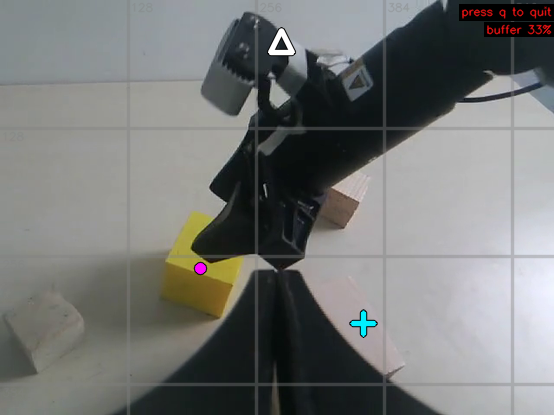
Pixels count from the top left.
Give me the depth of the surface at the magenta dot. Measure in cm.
35.4 cm.
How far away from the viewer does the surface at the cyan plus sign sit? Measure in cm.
33.3 cm.
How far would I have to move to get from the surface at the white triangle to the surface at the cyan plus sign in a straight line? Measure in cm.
21.8 cm.
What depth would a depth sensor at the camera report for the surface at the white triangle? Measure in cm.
25.5 cm.
